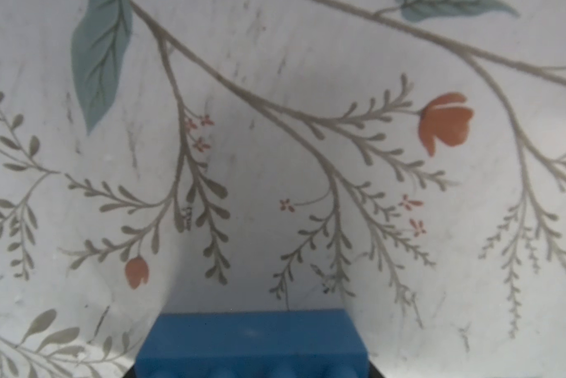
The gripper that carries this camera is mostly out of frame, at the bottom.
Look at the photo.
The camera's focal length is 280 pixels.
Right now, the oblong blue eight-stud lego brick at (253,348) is 2.2 cm from the gripper tips.
